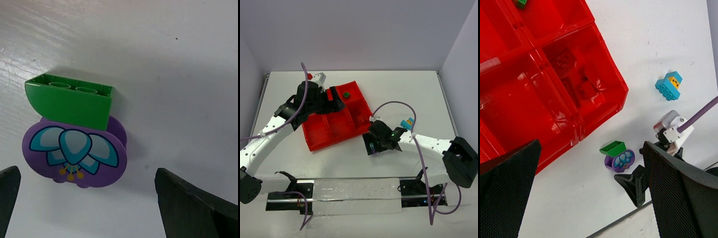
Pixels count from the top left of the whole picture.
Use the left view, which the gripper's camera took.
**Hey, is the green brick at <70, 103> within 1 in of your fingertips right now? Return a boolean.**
False

